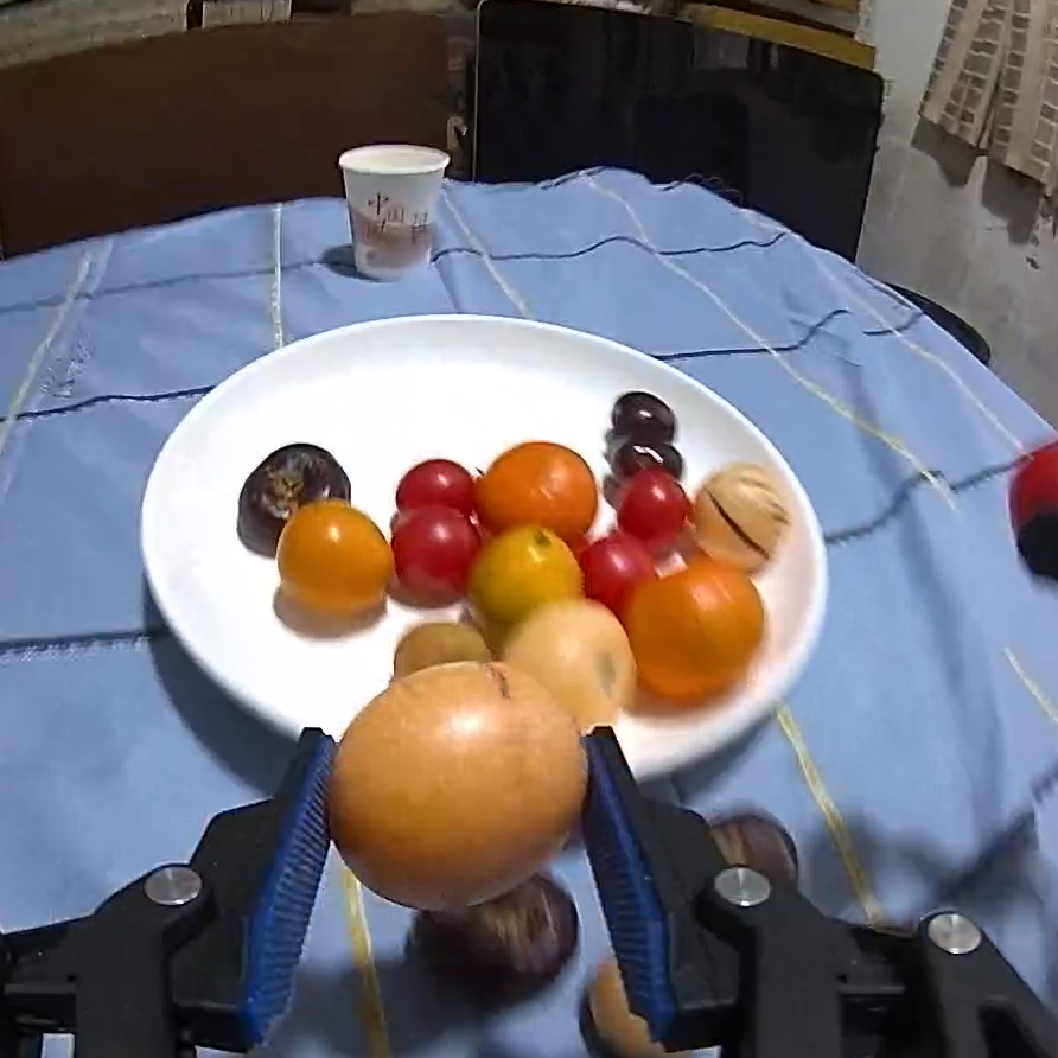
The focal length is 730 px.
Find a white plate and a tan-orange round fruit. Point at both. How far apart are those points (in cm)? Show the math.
White plate: pixel (389, 395), depth ≈ 33.7 cm
Tan-orange round fruit: pixel (454, 791), depth ≈ 9.5 cm
Offset across the image ≈ 11.6 cm
Depth offset = 33.7 − 9.5 = 24.2 cm
Distance = √(offset across the image² + depth offset²) = √(11.6² + 24.2²) = 26.8 cm
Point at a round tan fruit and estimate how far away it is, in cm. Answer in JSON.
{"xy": [573, 647], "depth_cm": 19.9}
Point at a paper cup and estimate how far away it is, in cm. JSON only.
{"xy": [389, 180], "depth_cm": 41.4}
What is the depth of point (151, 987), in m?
0.059
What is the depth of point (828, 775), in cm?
22.2
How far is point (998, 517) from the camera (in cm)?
32.7
